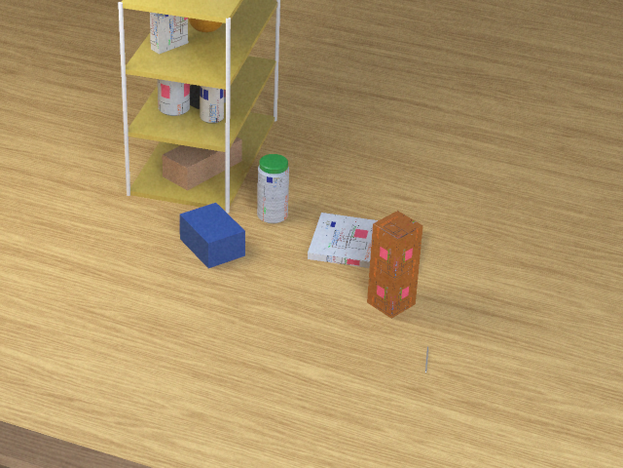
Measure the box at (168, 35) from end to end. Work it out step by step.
Real size ≈ 8.0 cm
Endpoints: (168, 15), (168, 50)
Size in the image = 50 - 15 = 35 px
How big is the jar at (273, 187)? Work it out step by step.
Real size ≈ 15.3 cm
Endpoints: (272, 222), (274, 154)
Size in the image = √((274 - 272)² + (222 - 154)²) = 68 px
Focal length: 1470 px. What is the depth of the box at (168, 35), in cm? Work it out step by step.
Depth = focal length × real size / size in the image = 1470 × 8.0 / 35 = 336.0 cm
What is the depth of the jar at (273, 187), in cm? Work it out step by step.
Depth = focal length × real size / size in the image = 1470 × 15.3 / 68 = 330.8 cm
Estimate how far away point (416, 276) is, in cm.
299.4
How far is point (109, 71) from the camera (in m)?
3.796
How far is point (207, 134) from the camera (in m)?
3.243
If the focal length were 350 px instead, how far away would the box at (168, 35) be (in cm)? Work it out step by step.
Depth = focal length × real size / size in the image = 350 × 8.0 / 35 = 80.0 cm
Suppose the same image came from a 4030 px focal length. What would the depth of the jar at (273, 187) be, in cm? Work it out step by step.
Depth = focal length × real size / size in the image = 4030 × 15.3 / 68 = 906.8 cm
